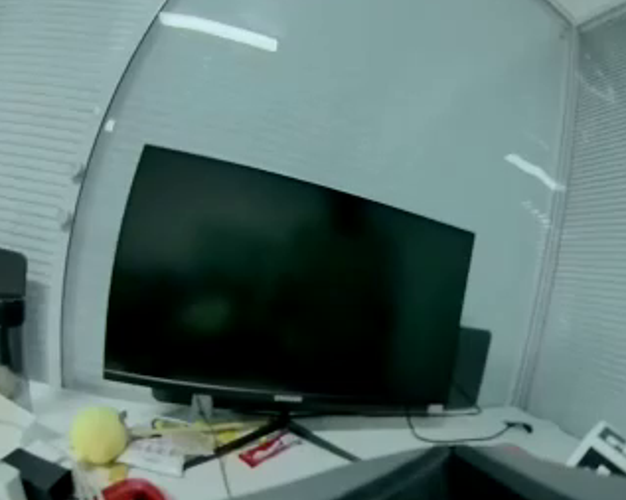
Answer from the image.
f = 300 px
1. Camera-to-surface at [397, 40] range? Roughly is fine.
About 77 centimeters
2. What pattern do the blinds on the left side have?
Thin horizontal lines
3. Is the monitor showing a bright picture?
No, its screen is dark.
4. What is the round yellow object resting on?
The white desk
5. Checking: how far is the monitor at [287, 285] from my camera right now? Roughly is fine.
About 53 centimeters
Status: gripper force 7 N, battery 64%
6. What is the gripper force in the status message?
7 N
